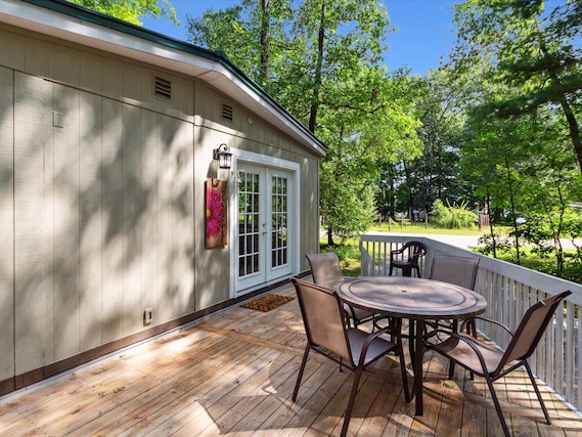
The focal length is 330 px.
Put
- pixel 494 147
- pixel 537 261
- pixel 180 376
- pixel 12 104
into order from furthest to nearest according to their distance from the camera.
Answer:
pixel 537 261 → pixel 494 147 → pixel 180 376 → pixel 12 104

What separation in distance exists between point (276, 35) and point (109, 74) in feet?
33.0

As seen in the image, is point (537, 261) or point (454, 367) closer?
point (454, 367)

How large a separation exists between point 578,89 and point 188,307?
6.58m

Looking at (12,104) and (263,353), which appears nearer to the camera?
(12,104)

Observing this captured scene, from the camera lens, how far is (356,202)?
11.8m

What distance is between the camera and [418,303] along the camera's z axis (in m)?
2.41

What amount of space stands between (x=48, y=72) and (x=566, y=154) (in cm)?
798

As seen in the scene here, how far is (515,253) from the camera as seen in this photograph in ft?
29.9

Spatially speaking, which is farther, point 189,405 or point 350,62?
point 350,62

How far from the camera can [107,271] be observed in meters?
2.93

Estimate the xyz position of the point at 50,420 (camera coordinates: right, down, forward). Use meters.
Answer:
(-1.58, 1.32, 2.08)

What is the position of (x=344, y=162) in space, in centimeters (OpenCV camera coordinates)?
(183, -197, 1148)

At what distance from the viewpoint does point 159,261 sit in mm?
3437

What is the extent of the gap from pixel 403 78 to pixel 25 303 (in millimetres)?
10420

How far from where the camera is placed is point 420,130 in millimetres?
28450

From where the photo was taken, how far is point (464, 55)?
27.2 feet

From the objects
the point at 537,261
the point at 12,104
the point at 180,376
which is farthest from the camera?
the point at 537,261

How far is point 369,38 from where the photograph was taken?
34.6ft

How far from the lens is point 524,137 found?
20.5ft

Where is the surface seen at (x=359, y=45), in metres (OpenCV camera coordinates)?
(2.17, -5.53, 10.55)

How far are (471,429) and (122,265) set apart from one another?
3.04 meters

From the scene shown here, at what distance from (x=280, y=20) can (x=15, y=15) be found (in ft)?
35.1
